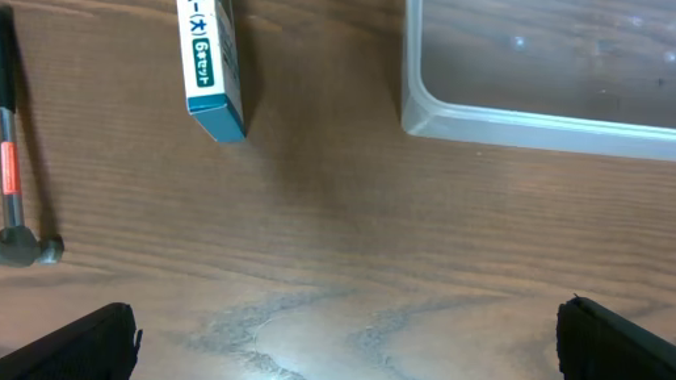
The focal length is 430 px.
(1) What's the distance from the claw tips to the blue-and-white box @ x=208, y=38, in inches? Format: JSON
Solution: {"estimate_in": 7}
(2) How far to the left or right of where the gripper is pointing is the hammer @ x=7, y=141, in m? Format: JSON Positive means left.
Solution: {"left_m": 0.22}
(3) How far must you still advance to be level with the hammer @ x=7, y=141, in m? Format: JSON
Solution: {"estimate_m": 0.18}
